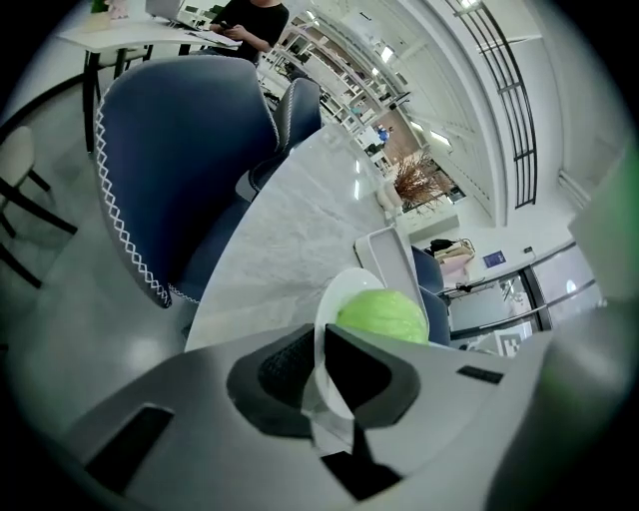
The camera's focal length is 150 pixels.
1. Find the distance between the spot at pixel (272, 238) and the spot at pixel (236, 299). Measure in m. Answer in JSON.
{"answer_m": 0.080}
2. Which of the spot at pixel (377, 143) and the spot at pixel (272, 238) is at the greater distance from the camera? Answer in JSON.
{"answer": "spot at pixel (377, 143)"}
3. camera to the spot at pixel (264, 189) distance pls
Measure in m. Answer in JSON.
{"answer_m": 0.187}
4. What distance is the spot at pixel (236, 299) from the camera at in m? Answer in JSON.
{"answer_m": 0.124}
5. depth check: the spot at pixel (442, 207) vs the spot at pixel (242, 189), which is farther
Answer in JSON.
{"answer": "spot at pixel (442, 207)"}
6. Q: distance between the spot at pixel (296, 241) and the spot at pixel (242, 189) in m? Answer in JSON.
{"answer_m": 0.492}
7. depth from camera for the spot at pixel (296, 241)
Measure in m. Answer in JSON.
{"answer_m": 0.196}
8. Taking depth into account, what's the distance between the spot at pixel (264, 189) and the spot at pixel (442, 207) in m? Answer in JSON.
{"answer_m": 4.465}
